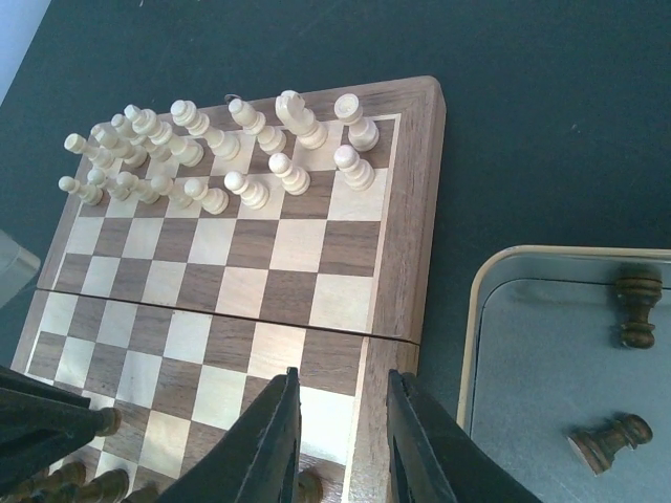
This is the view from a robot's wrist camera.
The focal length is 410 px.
1. How far is the square wooden chessboard at pixel (x=169, y=309) from the end of the gripper fingers?
~0.18 m
2. How far is the dark brown pawn at pixel (x=598, y=447) from where the fingertips are?
~0.12 m
